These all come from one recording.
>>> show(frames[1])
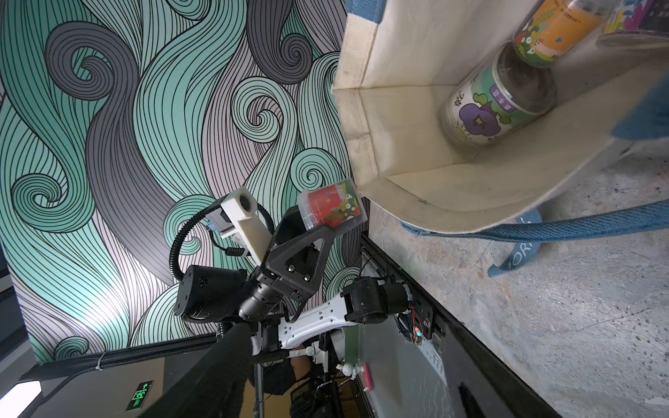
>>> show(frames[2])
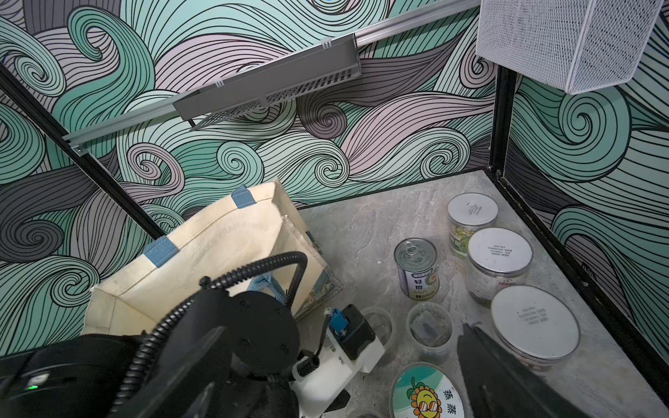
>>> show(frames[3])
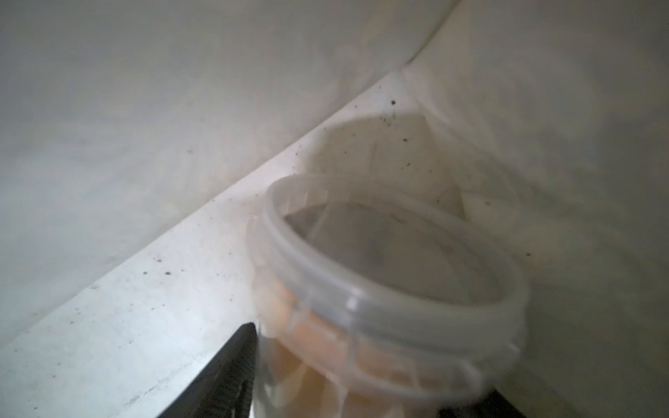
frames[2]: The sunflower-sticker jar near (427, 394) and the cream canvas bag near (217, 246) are 404 millimetres apart.
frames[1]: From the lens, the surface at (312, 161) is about 762 millimetres away.
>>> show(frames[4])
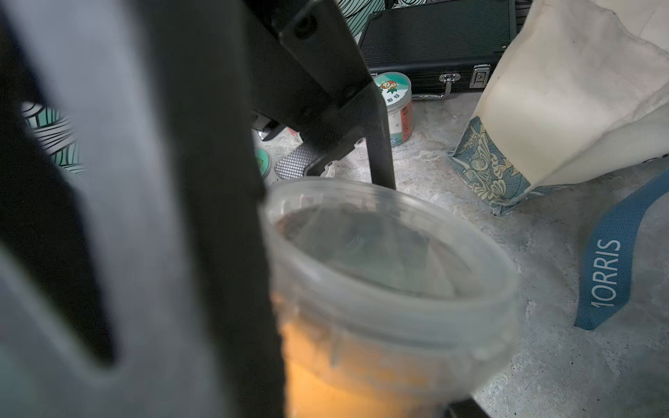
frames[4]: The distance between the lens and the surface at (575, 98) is 192 millimetres.
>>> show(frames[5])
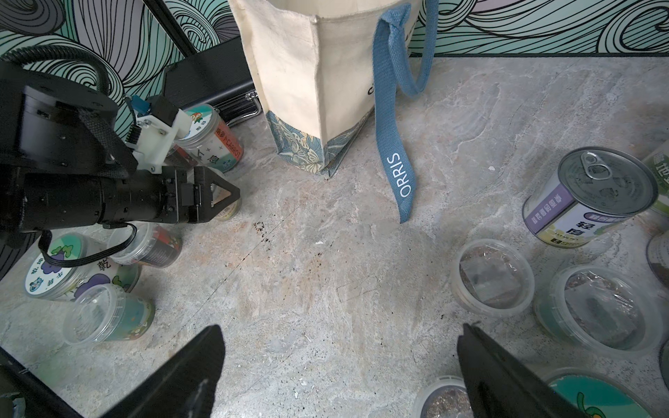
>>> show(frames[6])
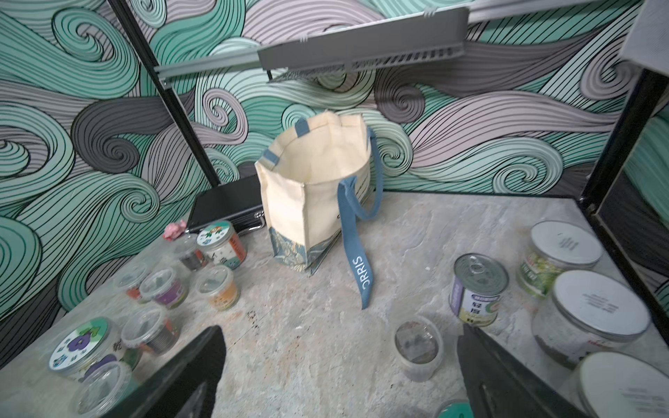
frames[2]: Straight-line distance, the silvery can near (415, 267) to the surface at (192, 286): 409 millimetres.
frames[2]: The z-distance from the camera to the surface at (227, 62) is 556 millimetres.
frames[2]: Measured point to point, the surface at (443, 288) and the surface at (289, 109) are 554 millimetres apart.
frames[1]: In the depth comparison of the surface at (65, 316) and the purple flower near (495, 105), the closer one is the purple flower near (495, 105).
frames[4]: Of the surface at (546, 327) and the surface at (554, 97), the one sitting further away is the surface at (546, 327).
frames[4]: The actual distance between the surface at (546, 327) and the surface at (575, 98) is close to 230 millimetres.
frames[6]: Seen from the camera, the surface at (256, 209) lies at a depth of 650 millimetres.
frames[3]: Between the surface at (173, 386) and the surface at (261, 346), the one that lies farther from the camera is the surface at (173, 386).
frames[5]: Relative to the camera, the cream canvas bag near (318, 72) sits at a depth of 247 millimetres.
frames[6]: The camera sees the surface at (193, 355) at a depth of 77 millimetres.
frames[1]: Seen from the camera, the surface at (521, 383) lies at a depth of 62 millimetres.
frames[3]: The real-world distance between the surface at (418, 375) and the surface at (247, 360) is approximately 55 millimetres.
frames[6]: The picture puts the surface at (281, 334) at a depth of 422 millimetres.
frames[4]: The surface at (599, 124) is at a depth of 184 millimetres.
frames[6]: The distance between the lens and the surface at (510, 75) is 501 millimetres.
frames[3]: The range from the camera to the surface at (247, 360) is 79 millimetres.
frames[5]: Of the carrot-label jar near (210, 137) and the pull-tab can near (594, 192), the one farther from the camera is the carrot-label jar.
